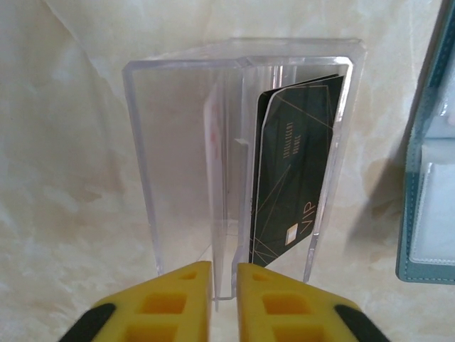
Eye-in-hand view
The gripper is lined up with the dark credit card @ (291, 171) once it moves 3 centimetres to the right and 2 centimetres up.
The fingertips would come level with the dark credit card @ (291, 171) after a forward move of 4 centimetres.
